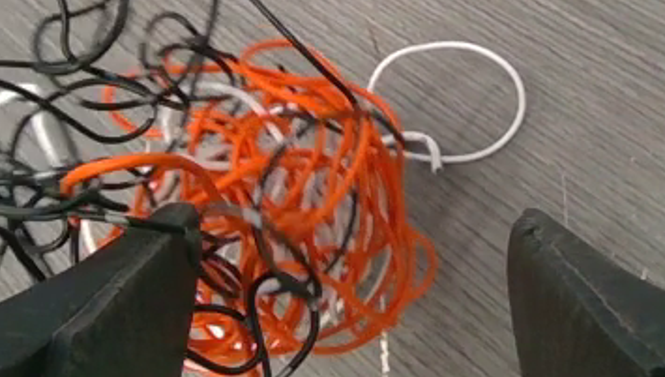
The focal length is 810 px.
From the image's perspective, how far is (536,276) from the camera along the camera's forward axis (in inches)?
4.85

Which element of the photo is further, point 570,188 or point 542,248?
point 570,188

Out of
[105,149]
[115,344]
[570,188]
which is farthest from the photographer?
[105,149]

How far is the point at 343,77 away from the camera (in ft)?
0.862

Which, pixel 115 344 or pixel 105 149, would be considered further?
pixel 105 149

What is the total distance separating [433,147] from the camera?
0.798 ft

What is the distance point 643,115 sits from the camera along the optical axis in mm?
219

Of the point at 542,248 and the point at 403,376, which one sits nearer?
the point at 542,248

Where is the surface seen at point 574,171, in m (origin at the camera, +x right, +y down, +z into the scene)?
(0.068, -0.005, 0.225)

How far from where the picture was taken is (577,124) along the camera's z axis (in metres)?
0.227

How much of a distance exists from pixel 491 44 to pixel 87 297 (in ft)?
0.567

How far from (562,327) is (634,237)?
0.383 ft

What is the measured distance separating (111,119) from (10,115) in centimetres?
5.3

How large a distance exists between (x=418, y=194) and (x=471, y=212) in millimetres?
17

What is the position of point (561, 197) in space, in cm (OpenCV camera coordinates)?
(6.4, 0.2, 22.5)

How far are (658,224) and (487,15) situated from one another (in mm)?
81

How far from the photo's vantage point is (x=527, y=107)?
0.234 meters

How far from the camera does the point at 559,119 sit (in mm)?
230

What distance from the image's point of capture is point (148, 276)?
116 millimetres

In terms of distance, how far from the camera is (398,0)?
0.856 feet

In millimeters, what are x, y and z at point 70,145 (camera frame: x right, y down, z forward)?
(-98, -17, 307)

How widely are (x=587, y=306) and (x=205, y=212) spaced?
0.081m

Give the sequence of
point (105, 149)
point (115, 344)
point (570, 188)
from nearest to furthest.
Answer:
1. point (115, 344)
2. point (570, 188)
3. point (105, 149)
